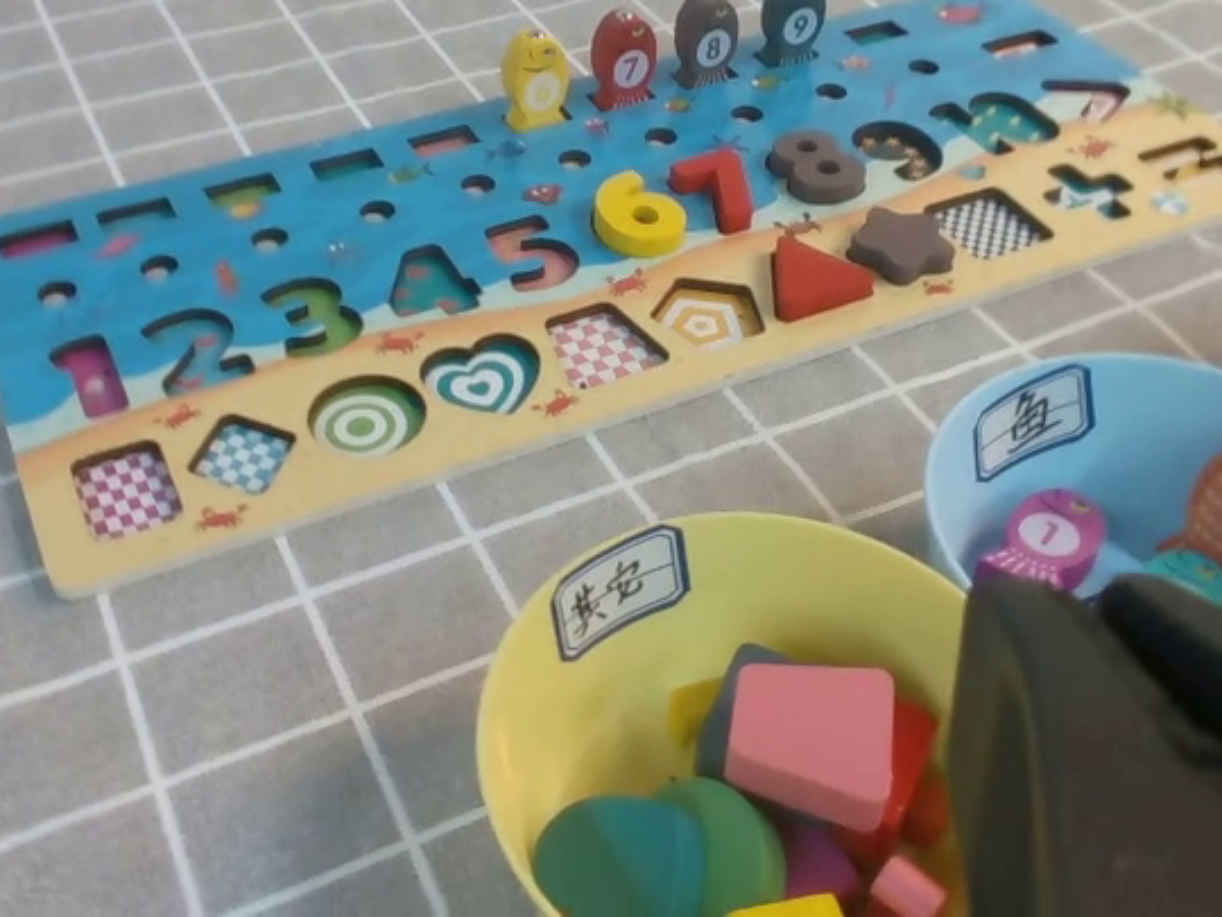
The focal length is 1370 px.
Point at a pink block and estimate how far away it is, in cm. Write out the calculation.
Location: (811, 748)
Edges: (730, 743), (891, 750)
Apparent size = √((891 - 730)² + (750 - 743)²) = 161 px
Real size ≈ 3.3 cm
Depth = focal length · real size / apparent size = 1370 · 3.3 / 161 = 28.1 cm
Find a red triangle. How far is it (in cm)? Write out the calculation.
Location: (815, 281)
Edges: (772, 277), (872, 277)
Apparent size = 872 - 772 = 100 px
Real size ≈ 3.4 cm
Depth = focal length · real size / apparent size = 1370 · 3.4 / 100 = 46.6 cm
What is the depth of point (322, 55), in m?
0.582
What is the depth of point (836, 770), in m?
0.281
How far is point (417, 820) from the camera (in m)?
0.326
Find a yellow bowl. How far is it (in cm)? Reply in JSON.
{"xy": [648, 612], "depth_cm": 33.3}
